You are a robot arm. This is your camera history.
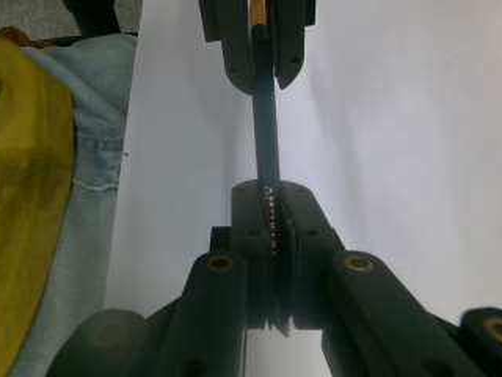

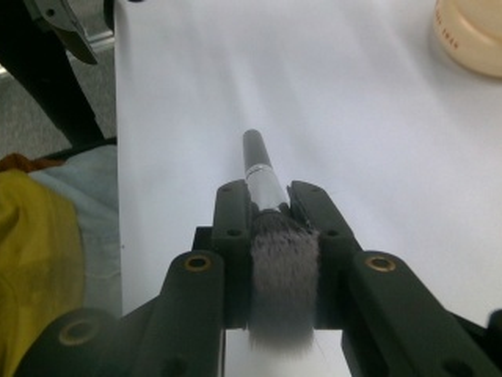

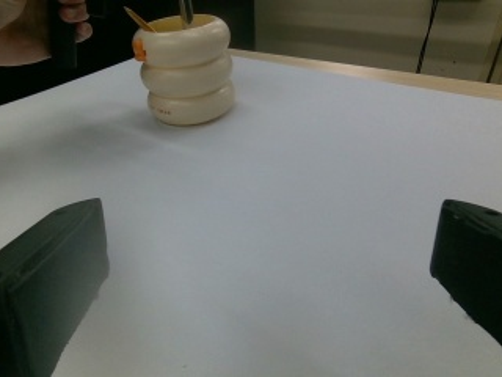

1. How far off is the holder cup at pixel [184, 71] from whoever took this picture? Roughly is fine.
0.34 metres
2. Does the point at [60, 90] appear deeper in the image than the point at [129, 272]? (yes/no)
yes
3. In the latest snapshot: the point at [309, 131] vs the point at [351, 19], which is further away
the point at [351, 19]
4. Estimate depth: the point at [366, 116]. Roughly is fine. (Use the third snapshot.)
0.36 metres
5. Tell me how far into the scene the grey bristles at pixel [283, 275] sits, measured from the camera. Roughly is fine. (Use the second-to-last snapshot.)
0.08 metres
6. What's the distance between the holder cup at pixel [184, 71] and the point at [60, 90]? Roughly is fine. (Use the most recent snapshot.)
0.30 metres
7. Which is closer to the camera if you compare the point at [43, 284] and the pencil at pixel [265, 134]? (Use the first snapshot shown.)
the pencil at pixel [265, 134]
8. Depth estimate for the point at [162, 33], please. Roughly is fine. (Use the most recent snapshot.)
0.32 metres
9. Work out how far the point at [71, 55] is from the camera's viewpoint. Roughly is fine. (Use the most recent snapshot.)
0.34 metres
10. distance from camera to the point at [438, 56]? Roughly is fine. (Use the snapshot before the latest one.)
0.27 metres
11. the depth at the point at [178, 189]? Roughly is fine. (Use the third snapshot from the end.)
0.18 metres
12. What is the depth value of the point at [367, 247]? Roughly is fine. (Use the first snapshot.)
0.16 metres
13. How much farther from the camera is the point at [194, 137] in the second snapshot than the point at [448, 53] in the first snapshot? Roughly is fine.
0.08 metres
